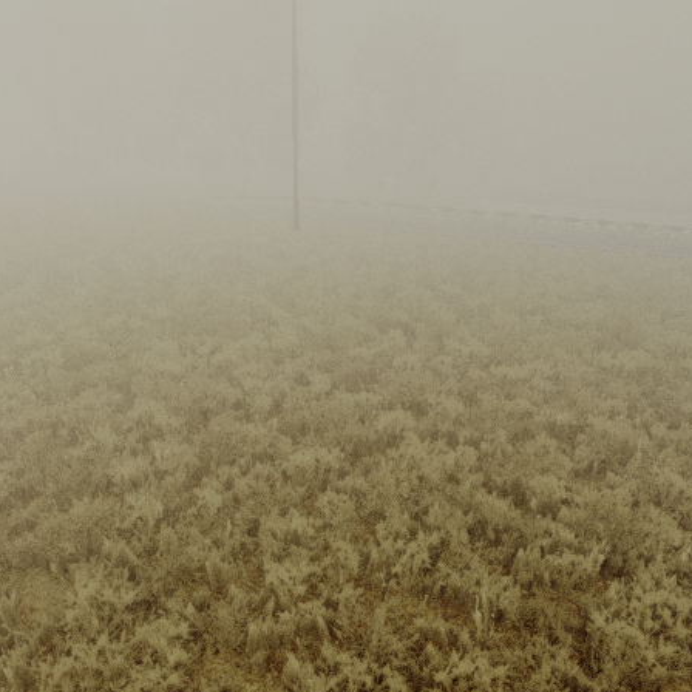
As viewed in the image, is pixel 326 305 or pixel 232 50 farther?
pixel 232 50

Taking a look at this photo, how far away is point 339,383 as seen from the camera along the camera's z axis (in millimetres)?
8898

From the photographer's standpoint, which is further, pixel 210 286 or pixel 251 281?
pixel 251 281

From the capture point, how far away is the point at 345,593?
4648 mm

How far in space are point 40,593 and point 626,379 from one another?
32.2 ft

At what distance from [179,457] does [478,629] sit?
4.10m

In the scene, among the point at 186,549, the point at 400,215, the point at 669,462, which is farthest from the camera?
the point at 400,215

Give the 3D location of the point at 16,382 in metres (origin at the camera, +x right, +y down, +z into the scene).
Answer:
(-5.76, 0.64, 8.90)

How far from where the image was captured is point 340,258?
19356mm

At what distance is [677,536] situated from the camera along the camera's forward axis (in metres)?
5.06

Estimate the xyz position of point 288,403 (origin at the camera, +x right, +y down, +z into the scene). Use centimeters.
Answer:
(-101, 103, 874)

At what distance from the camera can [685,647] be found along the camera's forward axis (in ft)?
14.0

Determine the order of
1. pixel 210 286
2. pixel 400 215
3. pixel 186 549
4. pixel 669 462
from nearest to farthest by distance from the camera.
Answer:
pixel 186 549 → pixel 669 462 → pixel 210 286 → pixel 400 215

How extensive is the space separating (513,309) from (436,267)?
4696mm

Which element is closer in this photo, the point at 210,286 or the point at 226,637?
the point at 226,637

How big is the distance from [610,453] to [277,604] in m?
5.20

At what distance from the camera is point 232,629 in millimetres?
4272

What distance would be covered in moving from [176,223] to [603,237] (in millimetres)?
23711
